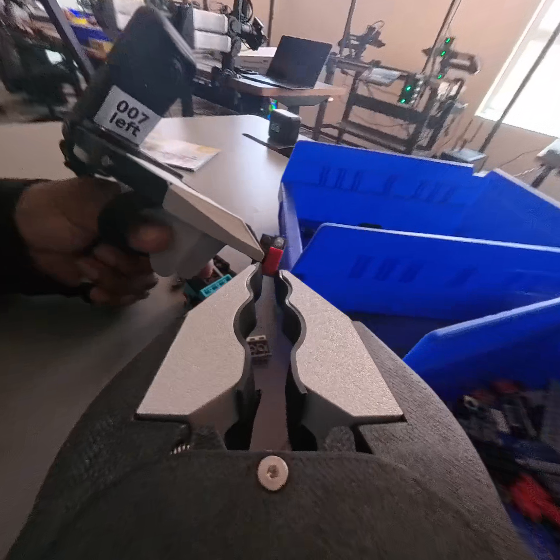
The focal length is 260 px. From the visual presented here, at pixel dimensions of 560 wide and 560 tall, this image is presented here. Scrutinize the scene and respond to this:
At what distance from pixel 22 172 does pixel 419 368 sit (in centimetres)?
54.8

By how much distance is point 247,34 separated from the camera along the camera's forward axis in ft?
4.192

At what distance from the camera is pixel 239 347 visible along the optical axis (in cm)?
8.2

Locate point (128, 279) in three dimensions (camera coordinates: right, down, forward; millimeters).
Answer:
(-116, 1, 198)

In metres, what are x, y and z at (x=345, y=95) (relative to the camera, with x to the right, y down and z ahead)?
(0.807, -2.278, 3.439)

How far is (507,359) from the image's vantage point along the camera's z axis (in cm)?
19.0

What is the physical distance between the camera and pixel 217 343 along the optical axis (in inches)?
3.26

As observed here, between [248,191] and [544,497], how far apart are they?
458 mm

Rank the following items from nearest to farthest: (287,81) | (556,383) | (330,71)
(556,383), (287,81), (330,71)

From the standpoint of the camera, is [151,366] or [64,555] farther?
[151,366]

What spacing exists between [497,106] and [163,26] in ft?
13.163

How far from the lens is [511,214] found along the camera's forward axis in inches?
13.46

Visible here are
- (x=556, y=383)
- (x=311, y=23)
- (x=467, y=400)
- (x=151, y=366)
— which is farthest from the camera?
(x=311, y=23)

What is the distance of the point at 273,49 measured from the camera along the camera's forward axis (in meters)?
1.666

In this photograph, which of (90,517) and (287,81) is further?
(287,81)

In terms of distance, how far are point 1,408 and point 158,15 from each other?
269 millimetres

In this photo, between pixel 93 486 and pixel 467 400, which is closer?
pixel 93 486

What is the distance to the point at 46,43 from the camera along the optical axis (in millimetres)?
2491

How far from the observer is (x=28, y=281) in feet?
0.627

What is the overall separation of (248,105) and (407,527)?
1.568 metres

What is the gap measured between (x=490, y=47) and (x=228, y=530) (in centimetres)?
414.6

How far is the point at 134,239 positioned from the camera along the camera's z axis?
15.6 cm

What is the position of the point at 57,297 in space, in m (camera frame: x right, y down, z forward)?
(-0.197, 0.017, 0.226)
